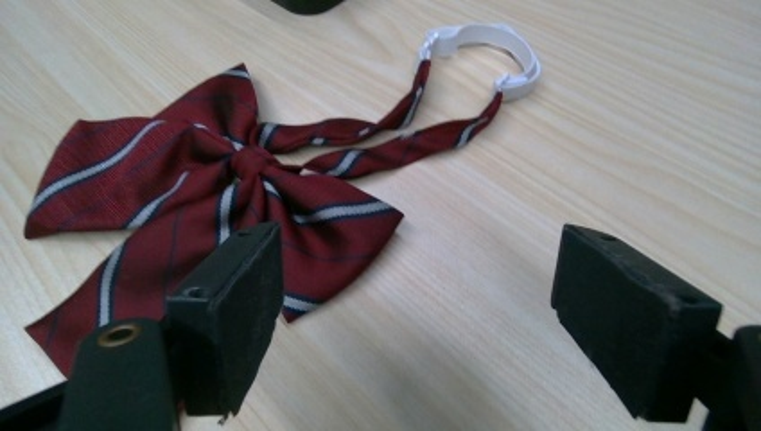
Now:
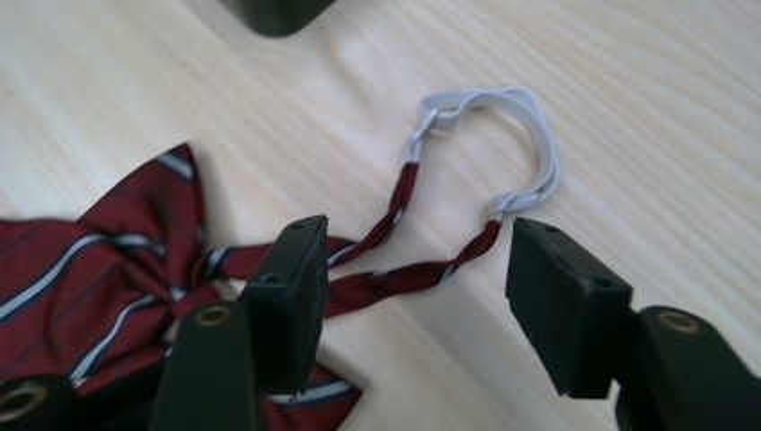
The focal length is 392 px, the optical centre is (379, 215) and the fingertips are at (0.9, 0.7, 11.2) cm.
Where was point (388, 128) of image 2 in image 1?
[402, 59]
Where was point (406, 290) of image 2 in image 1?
[433, 149]
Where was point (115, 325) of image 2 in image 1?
[177, 183]
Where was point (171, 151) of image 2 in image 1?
[231, 69]
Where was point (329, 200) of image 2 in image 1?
[359, 103]
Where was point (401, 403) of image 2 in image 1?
[439, 238]
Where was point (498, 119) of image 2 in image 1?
[486, 52]
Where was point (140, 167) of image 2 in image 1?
[206, 80]
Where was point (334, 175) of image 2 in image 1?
[362, 88]
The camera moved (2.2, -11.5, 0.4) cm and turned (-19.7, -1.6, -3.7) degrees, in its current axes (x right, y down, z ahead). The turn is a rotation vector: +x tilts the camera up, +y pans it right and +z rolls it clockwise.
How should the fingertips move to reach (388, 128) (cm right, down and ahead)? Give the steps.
Same point in image 1: (402, 59)
Lens distortion: small
Corrected for the turn = (402, 59) rotated by (19.7, 1.6, 3.7) degrees = (437, -128)
Disparity in y = -128 - 128 = -256 px
Pixels from centre = -128 - 215 = -343 px
Depth = (focal length × move down - pixels from centre × move ahead) / disparity = (392 × (-11.5) - (-343) × 0.4) / (-256) = (-4508 - (-137.2)) / (-256) = -4370.8 / (-256) = 17.1 cm
Right of the camera = (x - centre x) × depth / focal length = (388 - 379) × 17.1 / 392 = 0.4 cm
Down from the camera = (y - centre y) × depth / focal length = (128 - 215) × 17.1 / 392 = -3.8 cm
From the fingertips = (right, down, depth) - fingertips = (0.4, -3.8, 17.1) - (0.9, 0.7, 11.2) = (-0.5, -4.5, 5.9) cm
Between the fingers? no
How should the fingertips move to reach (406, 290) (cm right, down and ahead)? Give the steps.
Same point in image 1: (433, 149)
Lens distortion: small
Corrected for the turn = (433, 149) rotated by (19.7, 1.6, 3.7) degrees = (461, 0)
Disparity in y = 0 - 290 = -290 px
Pixels from centre = 0 - 215 = -215 px
Depth = (focal length × move down - pixels from centre × move ahead) / disparity = (392 × (-11.5) - (-215) × 0.4) / (-290) = (-4508 - (-86)) / (-290) = -4422 / (-290) = 15.2 cm
Right of the camera = (x - centre x) × depth / focal length = (406 - 379) × 15.2 / 392 = 1.0 cm
Down from the camera = (y - centre y) × depth / focal length = (290 - 215) × 15.2 / 392 = 2.9 cm
From the fingertips = (right, down, depth) - fingertips = (1.0, 2.9, 15.2) - (0.9, 0.7, 11.2) = (0.1, 2.2, 4.0) cm
Between the fingers? no
